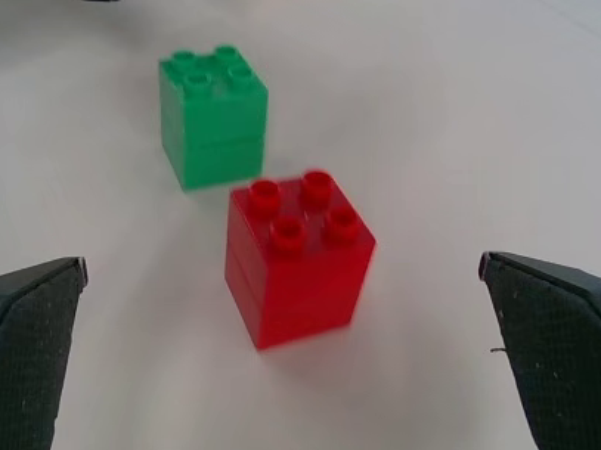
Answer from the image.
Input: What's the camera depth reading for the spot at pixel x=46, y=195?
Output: 20.5 centimeters.
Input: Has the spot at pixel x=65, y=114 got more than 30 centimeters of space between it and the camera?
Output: no
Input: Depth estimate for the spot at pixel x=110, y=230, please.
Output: 19.6 centimeters.
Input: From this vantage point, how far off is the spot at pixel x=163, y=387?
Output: It's roughly 15.7 centimeters from the lens.
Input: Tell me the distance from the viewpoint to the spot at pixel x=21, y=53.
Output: I'd say 26.5 centimeters.
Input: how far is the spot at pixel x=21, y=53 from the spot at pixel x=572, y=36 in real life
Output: That's roughly 31.0 centimeters.
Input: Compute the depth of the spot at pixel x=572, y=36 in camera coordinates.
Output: The camera is 35.8 centimeters from the spot at pixel x=572, y=36.
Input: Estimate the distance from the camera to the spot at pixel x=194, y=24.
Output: I'd estimate 30.4 centimeters.
